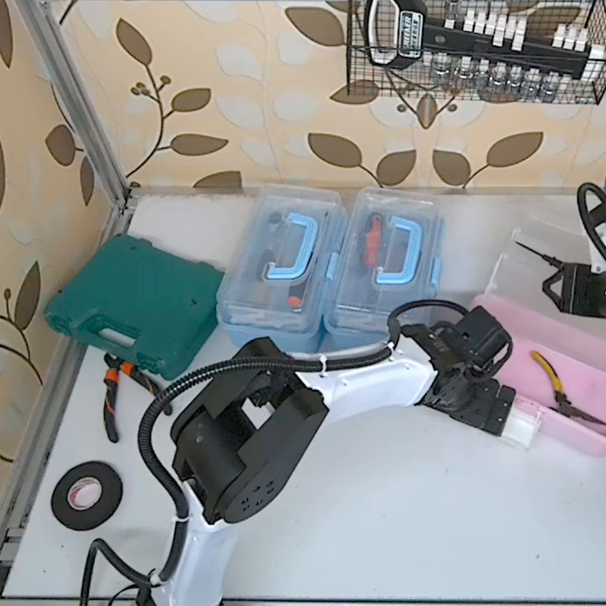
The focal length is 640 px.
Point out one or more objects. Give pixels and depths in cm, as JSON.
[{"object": "orange screwdriver far box", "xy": [372, 239], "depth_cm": 105.8}, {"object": "black socket set holder", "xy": [399, 35], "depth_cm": 88.0}, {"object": "black tape roll", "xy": [108, 504], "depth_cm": 85.9}, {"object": "green tool case", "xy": [156, 306], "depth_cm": 100.4}]
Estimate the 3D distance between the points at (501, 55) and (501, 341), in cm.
38.1
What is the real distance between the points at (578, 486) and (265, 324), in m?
0.496
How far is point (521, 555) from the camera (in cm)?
82.3
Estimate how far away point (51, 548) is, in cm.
83.3
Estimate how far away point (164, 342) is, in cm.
97.4
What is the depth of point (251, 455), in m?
0.506
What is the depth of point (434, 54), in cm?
90.0
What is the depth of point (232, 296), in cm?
95.5
